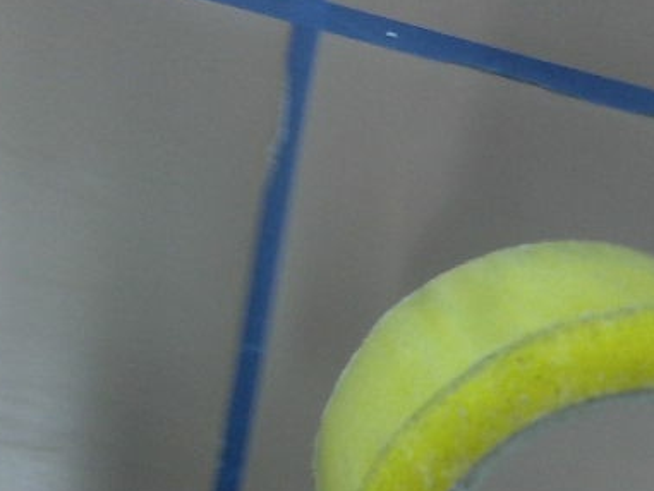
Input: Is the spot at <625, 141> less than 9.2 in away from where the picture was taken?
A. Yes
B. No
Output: B. No
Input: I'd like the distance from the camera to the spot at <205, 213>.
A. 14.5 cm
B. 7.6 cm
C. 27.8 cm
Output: C. 27.8 cm
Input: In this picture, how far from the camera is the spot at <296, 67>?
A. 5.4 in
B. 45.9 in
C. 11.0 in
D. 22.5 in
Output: C. 11.0 in
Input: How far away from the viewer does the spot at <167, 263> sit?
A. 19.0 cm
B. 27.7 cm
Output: B. 27.7 cm
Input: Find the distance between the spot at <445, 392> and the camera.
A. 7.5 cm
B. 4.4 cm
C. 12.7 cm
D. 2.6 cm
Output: C. 12.7 cm
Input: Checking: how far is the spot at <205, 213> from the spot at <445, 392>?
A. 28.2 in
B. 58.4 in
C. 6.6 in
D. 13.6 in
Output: C. 6.6 in
